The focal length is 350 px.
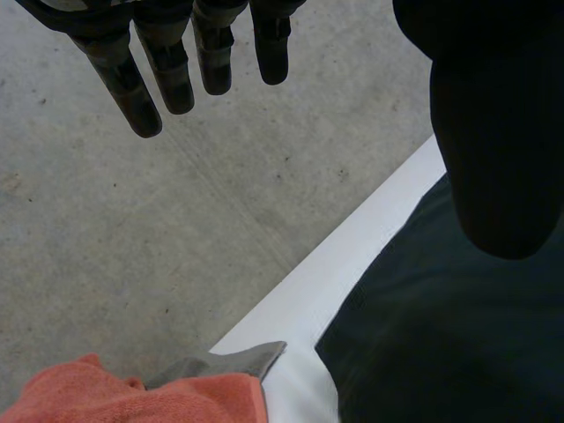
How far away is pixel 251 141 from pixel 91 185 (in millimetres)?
285

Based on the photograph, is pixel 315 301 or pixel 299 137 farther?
pixel 299 137

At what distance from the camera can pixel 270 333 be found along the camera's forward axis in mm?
467

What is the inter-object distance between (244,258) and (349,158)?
0.297 metres

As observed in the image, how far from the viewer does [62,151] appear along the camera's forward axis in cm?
55.4

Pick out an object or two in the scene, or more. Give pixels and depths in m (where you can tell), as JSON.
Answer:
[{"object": "dark cloth", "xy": [441, 353]}, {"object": "towel", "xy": [132, 396], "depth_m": 0.345}]

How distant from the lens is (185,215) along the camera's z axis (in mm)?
605

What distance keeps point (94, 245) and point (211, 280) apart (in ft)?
0.652

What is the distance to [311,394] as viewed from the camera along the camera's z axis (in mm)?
295

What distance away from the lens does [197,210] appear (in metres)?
0.612

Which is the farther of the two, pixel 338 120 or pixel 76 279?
pixel 338 120

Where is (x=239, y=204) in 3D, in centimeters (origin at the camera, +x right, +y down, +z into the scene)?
(-8.0, -1.9, 63.6)

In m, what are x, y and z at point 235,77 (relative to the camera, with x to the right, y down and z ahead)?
(-0.089, -0.258, 0.652)

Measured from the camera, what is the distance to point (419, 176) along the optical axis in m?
0.595

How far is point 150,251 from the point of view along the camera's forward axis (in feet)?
1.910

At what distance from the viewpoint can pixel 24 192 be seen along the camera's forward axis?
533 mm

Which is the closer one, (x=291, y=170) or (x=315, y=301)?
(x=315, y=301)

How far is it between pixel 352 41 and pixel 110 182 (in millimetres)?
564
